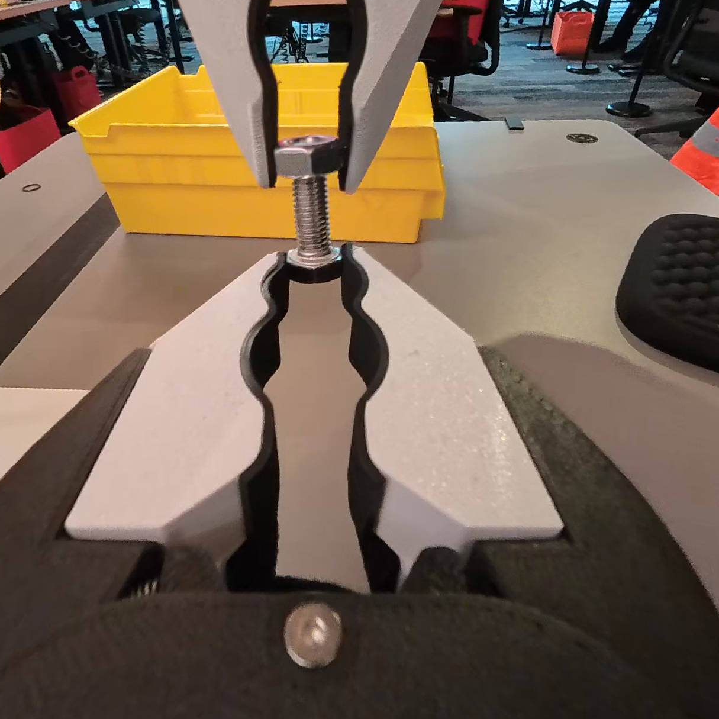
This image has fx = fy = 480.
The surface at 120,165 and the surface at 410,473 are thirty-nine centimetres apart.
The distance separating the surface at 477,208 and the surface at 554,151 is roughly eighteen centimetres.
Seen from the camera, the surface at 697,121 lies at a depth of two hundred forty-four centimetres.
The distance from the camera to the surface at 477,208 is forty-five centimetres.
The segment joining the surface at 503,50 and the surface at 473,530 has a length of five hundred twenty-seven centimetres.
The estimated depth of the surface at 473,530 from the camera is seven centimetres.
The surface at 554,151 appears at a camera distance of fifty-six centimetres.
